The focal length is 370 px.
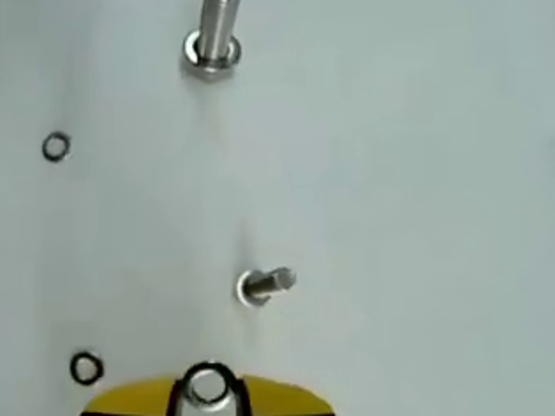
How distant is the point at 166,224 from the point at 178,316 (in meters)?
0.050

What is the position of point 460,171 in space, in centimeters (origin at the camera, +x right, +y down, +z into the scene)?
(14.6, -2.8, 27.0)

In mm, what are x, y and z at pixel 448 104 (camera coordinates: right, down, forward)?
(149, -85, 287)

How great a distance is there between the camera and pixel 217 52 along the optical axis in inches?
8.17

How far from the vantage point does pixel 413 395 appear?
0.697 ft

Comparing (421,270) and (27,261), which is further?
(421,270)

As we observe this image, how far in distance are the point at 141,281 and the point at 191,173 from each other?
67mm

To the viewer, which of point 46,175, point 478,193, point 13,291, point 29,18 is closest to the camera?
point 13,291

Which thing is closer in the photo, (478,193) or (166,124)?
(166,124)

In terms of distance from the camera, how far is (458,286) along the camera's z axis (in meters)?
0.243

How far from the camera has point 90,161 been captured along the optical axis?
7.59 inches

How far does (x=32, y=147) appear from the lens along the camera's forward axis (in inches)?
7.26

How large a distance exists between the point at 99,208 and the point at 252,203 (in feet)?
0.283

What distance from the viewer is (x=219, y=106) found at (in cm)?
22.4

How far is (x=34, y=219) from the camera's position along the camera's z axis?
0.175 metres

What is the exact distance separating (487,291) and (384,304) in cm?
10.0

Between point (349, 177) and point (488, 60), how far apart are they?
25.0 centimetres

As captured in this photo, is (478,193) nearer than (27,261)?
No

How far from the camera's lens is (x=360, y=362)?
208 mm

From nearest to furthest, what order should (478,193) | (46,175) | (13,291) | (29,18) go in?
1. (13,291)
2. (46,175)
3. (29,18)
4. (478,193)

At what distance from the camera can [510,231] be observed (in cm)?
27.4

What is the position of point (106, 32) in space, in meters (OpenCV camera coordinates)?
(-0.112, -0.124, 0.219)

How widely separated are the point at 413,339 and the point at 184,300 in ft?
0.483
